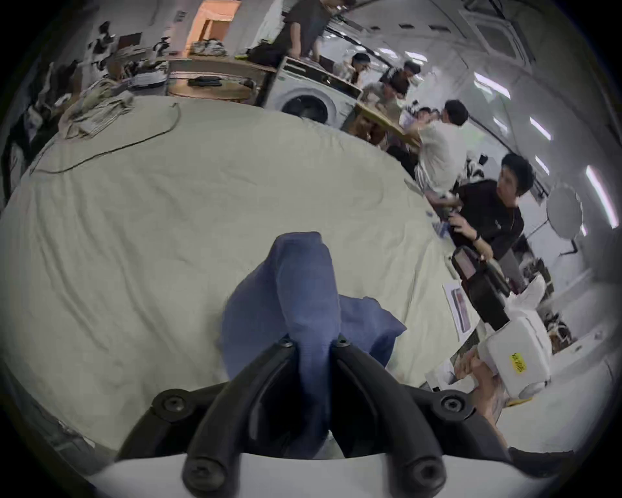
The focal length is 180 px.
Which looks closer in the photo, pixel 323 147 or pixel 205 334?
pixel 205 334

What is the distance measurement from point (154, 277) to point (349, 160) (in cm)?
72.1

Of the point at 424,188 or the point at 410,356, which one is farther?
the point at 424,188

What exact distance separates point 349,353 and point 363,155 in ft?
2.959

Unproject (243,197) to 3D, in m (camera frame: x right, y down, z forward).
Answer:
(-0.135, -0.105, 0.345)

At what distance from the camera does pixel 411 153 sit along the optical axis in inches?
50.40

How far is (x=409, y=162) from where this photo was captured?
1263 mm

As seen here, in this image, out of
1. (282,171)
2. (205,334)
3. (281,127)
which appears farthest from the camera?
(281,127)

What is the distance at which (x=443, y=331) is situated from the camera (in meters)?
0.398

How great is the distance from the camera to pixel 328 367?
0.078 meters

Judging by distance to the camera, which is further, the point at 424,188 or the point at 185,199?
the point at 424,188

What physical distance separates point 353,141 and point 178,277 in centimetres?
98.4

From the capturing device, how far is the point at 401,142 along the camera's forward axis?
4.380 feet

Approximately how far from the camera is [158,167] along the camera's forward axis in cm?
28.9

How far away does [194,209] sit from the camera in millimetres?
283

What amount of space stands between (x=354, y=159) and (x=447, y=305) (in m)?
0.648

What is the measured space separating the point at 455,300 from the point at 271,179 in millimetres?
686

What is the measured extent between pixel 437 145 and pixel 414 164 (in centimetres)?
26.7

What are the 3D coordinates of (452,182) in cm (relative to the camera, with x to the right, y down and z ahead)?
(115.3, -55.2, 115.2)

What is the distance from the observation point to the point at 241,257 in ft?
0.918

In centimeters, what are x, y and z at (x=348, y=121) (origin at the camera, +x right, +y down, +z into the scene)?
(28.6, -100.2, 119.5)

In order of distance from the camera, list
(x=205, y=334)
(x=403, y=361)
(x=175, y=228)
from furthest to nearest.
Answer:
1. (x=403, y=361)
2. (x=175, y=228)
3. (x=205, y=334)

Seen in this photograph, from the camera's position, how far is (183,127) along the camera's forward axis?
1.295 ft
